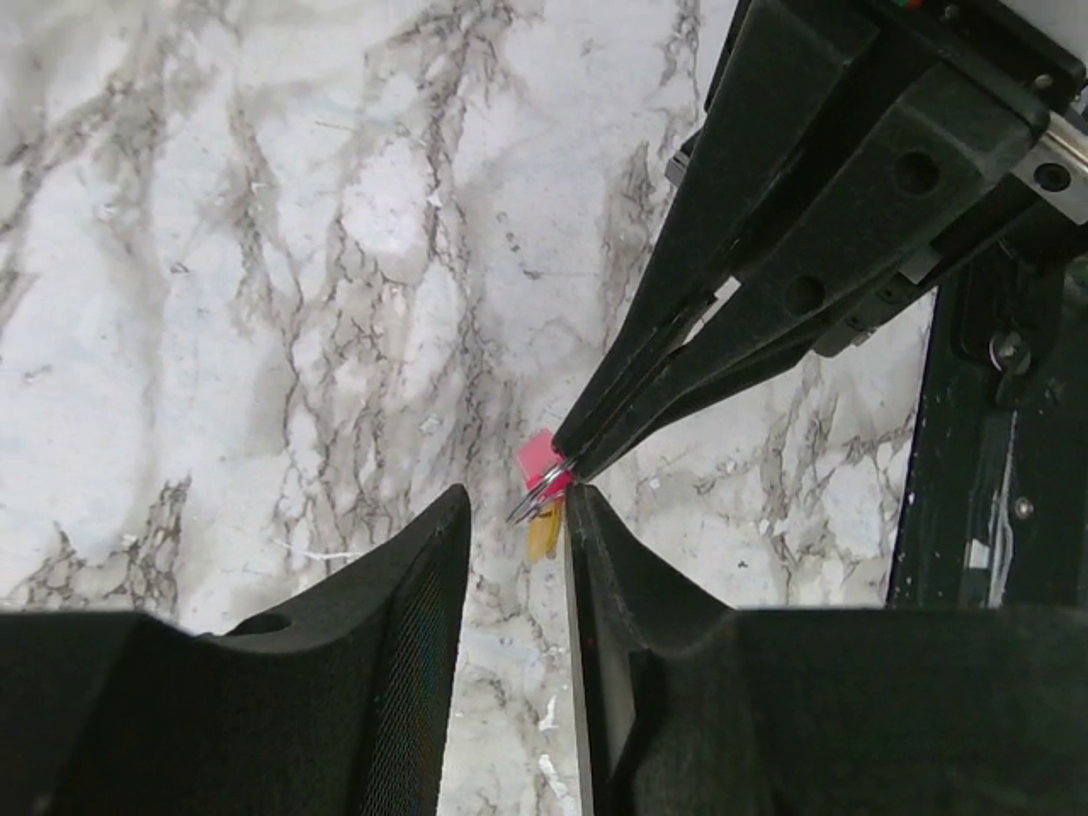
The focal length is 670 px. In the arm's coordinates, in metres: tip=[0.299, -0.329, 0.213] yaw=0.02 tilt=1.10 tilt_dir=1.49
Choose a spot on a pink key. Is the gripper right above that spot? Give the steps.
Pink key: pixel (538, 466)
Where the gripper would land: (462, 534)
Gap right in the picture ≈ 0.014 m
Gap up in the picture ≈ 0.016 m
Picture right, in the arm's axes = (cos(yaw), sin(yaw)) = (cos(0.02), sin(0.02)) = (1.000, 0.020)
Picture up, in the arm's axes = (-sin(yaw), cos(yaw)) = (-0.020, 1.000)
Move = gap right × picture right + gap up × picture up = 0.014 × (1.000, 0.020) + 0.016 × (-0.020, 1.000) = (0.014, 0.016) m
Target = tip + move = (0.299, -0.329) + (0.014, 0.016) = (0.313, -0.313) m
Distance to move = √(0.014² + 0.016²) = 0.021 m
Lined up (within 0.02 m)? 0.021 ≥ 0.02, so no
